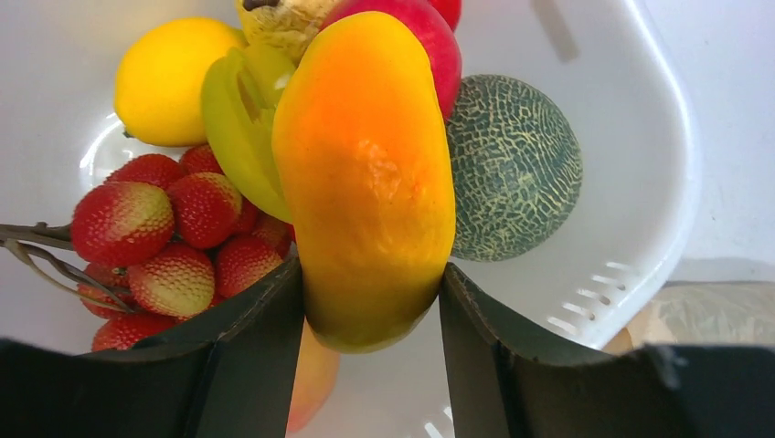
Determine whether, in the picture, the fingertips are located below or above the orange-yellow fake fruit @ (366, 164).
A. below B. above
A. below
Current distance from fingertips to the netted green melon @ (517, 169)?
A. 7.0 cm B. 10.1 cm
B. 10.1 cm
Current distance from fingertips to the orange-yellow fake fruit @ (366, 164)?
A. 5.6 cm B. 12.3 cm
A. 5.6 cm
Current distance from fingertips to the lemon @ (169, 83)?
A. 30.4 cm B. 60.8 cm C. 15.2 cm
C. 15.2 cm
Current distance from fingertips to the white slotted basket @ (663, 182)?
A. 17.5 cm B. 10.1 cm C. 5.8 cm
A. 17.5 cm
